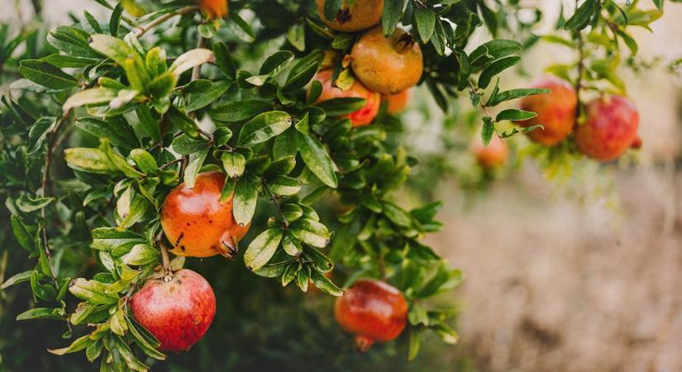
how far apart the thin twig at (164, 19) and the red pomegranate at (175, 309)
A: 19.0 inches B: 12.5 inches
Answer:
B: 12.5 inches
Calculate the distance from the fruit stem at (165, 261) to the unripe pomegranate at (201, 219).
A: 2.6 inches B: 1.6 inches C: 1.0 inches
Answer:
A: 2.6 inches
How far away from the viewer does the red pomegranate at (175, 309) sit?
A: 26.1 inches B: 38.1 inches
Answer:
A: 26.1 inches
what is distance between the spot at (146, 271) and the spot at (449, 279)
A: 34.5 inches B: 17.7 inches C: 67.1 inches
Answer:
B: 17.7 inches
